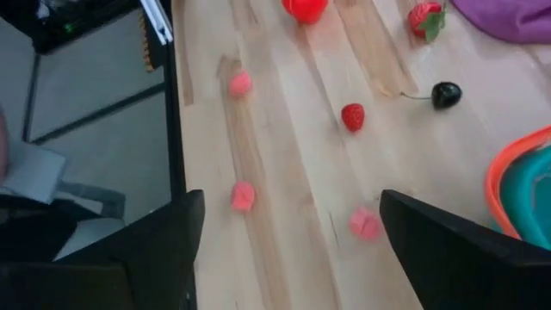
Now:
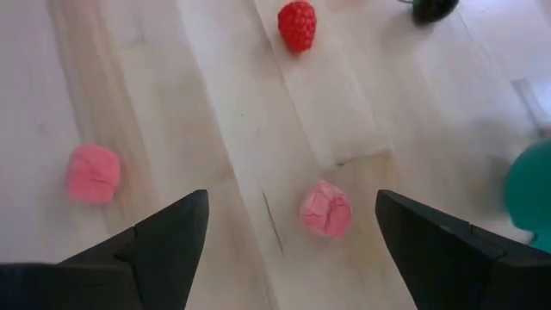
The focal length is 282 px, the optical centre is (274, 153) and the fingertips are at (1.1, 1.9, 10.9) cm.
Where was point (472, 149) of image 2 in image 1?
[471, 189]
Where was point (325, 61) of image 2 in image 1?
[371, 135]
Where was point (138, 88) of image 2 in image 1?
[264, 151]
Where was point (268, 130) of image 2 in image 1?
[334, 176]
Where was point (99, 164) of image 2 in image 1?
[245, 191]
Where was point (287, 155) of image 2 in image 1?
[344, 191]
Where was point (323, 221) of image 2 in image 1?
[360, 228]
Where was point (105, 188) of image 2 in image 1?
[247, 203]
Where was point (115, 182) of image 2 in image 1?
[252, 200]
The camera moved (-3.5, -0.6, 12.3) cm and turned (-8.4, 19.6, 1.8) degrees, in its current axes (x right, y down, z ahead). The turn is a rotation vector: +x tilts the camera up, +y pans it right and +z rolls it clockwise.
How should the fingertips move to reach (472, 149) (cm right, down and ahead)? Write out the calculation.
In image 1: (471, 189)
Lens distortion: small
Corrected for the turn = (471, 189) rotated by (8.4, -19.6, -1.8) degrees = (351, 141)
Parallax in x = 351 - 472 = -121 px
Pixels from centre = 351 - 274 = 77 px
Depth = (focal length * move right - pixels from centre * move ahead) / parallax = (282 * (-3.5) - 77 * 12.3) / (-121) = (-987 - 947.1) / (-121) = -1934.1 / (-121) = 16.0 cm
Right of the camera: about 11.4 cm
Down from the camera: about -0.2 cm
From the fingertips = (right, down, depth) - fingertips = (11.4, -0.2, 16.0) - (1.1, 1.9, 10.9) = (10.3, -2.1, 5.1) cm
Is that point where the fingertips would close? no
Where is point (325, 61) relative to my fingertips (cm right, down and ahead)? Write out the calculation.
In image 1: (371, 135)
Lens distortion: small
Corrected for the turn = (371, 135) rotated by (8.4, -19.6, -1.8) degrees = (270, 93)
Parallax in x = 270 - 325 = -55 px
Pixels from centre = 270 - 274 = -4 px
Depth = (focal length * move right - pixels from centre * move ahead) / parallax = (282 * (-3.5) - (-4) * 12.3) / (-55) = (-987 - (-49.2)) / (-55) = -937.8 / (-55) = 17.1 cm
Right of the camera = (x - centre x) * depth / focal length = (325 - 274) * 17.1 / 282 = 3.1 cm
Down from the camera = (y - centre y) * depth / focal length = (61 - 153) * 17.1 / 282 = -5.6 cm
From the fingertips = (right, down, depth) - fingertips = (3.1, -5.6, 17.1) - (1.1, 1.9, 10.9) = (2.0, -7.5, 6.2) cm
Is that point where the fingertips would close? no
